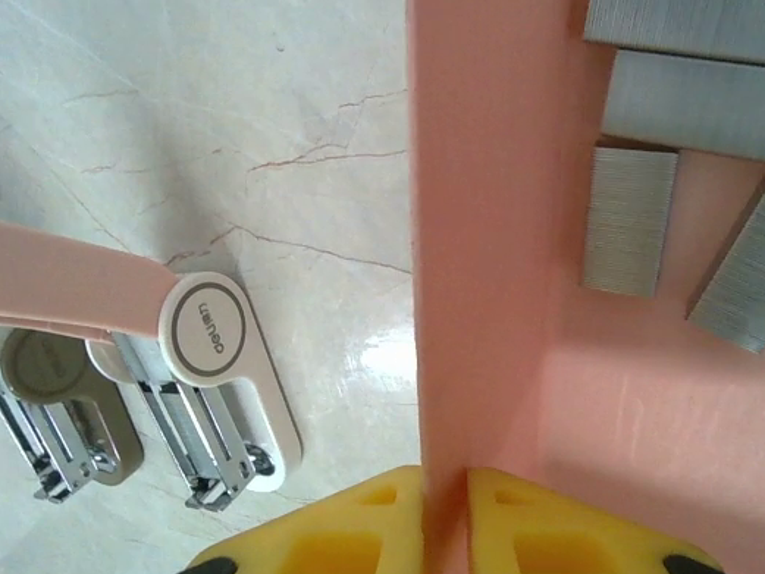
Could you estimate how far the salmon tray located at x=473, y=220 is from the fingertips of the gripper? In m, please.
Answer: 0.046 meters.
